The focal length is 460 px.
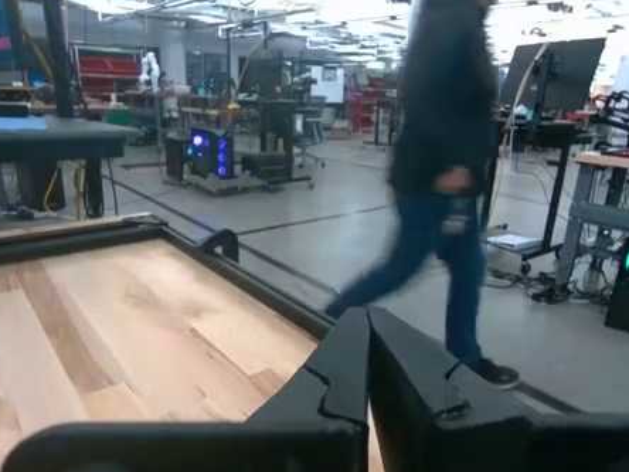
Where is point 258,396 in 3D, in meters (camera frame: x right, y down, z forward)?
(-0.049, 0.139, 0.397)

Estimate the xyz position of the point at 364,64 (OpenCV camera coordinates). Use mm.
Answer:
(624, -2128, 5740)

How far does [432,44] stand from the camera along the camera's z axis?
57.70 inches

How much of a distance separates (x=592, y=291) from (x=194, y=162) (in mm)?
4305

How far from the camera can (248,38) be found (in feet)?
17.69

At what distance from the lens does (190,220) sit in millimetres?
4168

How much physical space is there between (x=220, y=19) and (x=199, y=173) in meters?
1.77

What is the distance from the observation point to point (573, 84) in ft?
9.21

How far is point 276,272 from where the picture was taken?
10.241 feet

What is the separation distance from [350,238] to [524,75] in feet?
5.79

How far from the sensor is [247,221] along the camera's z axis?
4208 millimetres

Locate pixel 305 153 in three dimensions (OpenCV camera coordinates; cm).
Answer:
(-11.9, -105.7, 596.1)

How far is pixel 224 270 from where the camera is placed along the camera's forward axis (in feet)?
2.14

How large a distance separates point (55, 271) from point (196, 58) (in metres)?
5.25

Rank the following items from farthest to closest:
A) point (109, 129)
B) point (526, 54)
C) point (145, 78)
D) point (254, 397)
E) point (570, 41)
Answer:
point (145, 78) > point (526, 54) > point (570, 41) > point (109, 129) > point (254, 397)

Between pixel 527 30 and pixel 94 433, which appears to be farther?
pixel 527 30

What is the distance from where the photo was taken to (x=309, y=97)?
568.5 cm

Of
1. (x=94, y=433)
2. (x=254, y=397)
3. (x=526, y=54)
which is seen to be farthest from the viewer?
(x=526, y=54)

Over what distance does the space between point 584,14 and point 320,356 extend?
581.6cm

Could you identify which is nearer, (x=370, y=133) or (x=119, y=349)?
(x=119, y=349)

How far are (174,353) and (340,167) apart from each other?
5961mm

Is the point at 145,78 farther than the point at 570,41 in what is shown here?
Yes

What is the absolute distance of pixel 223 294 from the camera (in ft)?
1.95
